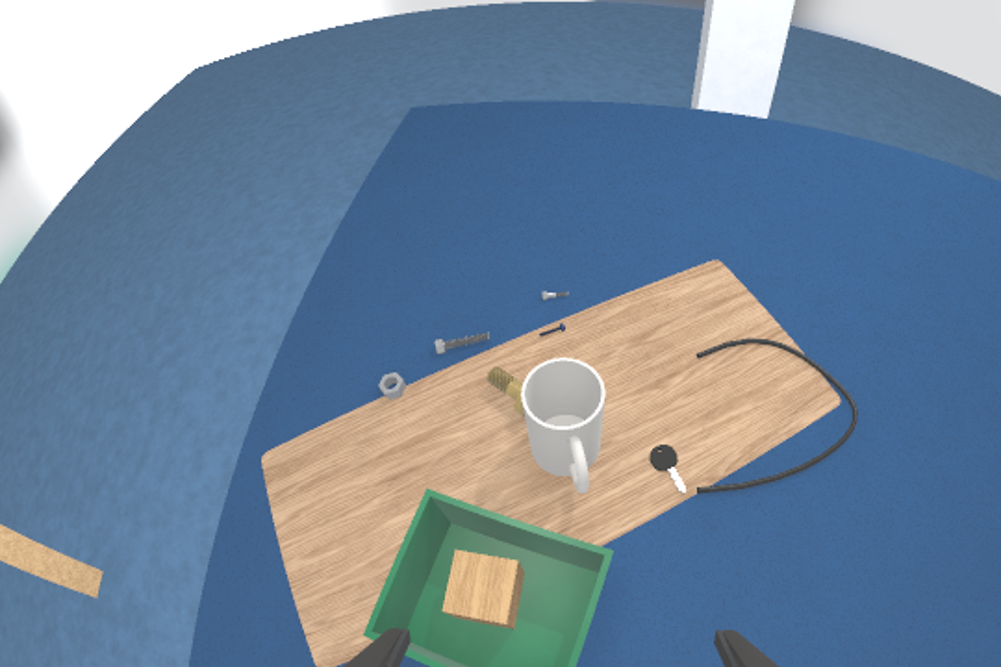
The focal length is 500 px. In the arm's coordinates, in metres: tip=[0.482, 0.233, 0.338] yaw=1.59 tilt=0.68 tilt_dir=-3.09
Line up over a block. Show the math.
Block: pixel (484, 590)
Where the gripper would land, going straight down: (571, 657)
Error right in the picture ≈ -0.070 m
Error up in the picture ≈ 0.053 m
Picture right, in the arm's axes = (cos(yaw), sin(yaw)) = (cos(1.59), sin(1.59)) = (-0.019, 1.000)
Picture up, in the arm's axes = (-sin(yaw), cos(yaw)) = (-1.000, -0.019)
Move = error right × picture right + error up × picture up = -0.070 × (-0.019, 1.000) + 0.053 × (-1.000, -0.019) = (-0.052, -0.071) m
New position = tip + move = (0.482, 0.233) + (-0.052, -0.071) = (0.430, 0.162) m
Length of the move = √((-0.052)² + (-0.071)²) = 0.088 m
Lined up already (within 0.02 m)? 0.088 ≥ 0.02, so no
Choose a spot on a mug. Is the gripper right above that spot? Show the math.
Mug: pixel (564, 404)
Where the gripper would land, going straight down: (571, 657)
Error right in the picture ≈ -0.007 m
Error up in the picture ≈ 0.243 m
Picture right, in the arm's axes = (cos(yaw), sin(yaw)) = (cos(1.59), sin(1.59)) = (-0.019, 1.000)
Picture up, in the arm's axes = (-sin(yaw), cos(yaw)) = (-1.000, -0.019)
Move = error right × picture right + error up × picture up = -0.007 × (-0.019, 1.000) + 0.243 × (-1.000, -0.019) = (-0.243, -0.012) m
New position = tip + move = (0.482, 0.233) + (-0.243, -0.012) = (0.239, 0.221) m
Length of the move = √((-0.243)² + (-0.012)²) = 0.243 m
Lined up (within 0.02 m)? 0.243 ≥ 0.02, so no
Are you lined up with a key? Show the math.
Key: pixel (666, 464)
Where the gripper would land, going straight down: (571, 657)
Error right in the picture ≈ 0.094 m
Error up in the picture ≈ 0.187 m
Picture right, in the arm's axes = (cos(yaw), sin(yaw)) = (cos(1.59), sin(1.59)) = (-0.019, 1.000)
Picture up, in the arm's axes = (-sin(yaw), cos(yaw)) = (-1.000, -0.019)
Move = error right × picture right + error up × picture up = 0.094 × (-0.019, 1.000) + 0.187 × (-1.000, -0.019) = (-0.189, 0.090) m
New position = tip + move = (0.482, 0.233) + (-0.189, 0.090) = (0.293, 0.323) m
Length of the move = √((-0.189)² + 0.090²) = 0.209 m
Lined up (within 0.02 m)? 0.209 ≥ 0.02, so no
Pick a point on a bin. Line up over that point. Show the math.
Bin: pixel (486, 645)
Where the gripper would land, going straight down: (571, 657)
Error right in the picture ≈ -0.076 m
Error up in the picture ≈ 0.009 m
Picture right, in the arm's axes = (cos(yaw), sin(yaw)) = (cos(1.59), sin(1.59)) = (-0.019, 1.000)
Picture up, in the arm's axes = (-sin(yaw), cos(yaw)) = (-1.000, -0.019)
Move = error right × picture right + error up × picture up = -0.076 × (-0.019, 1.000) + 0.009 × (-1.000, -0.019) = (-0.008, -0.076) m
New position = tip + move = (0.482, 0.233) + (-0.008, -0.076) = (0.474, 0.157) m
Length of the move = √((-0.008)² + (-0.076)²) = 0.076 m
Lined up already (within 0.02 m)? 0.076 ≥ 0.02, so no
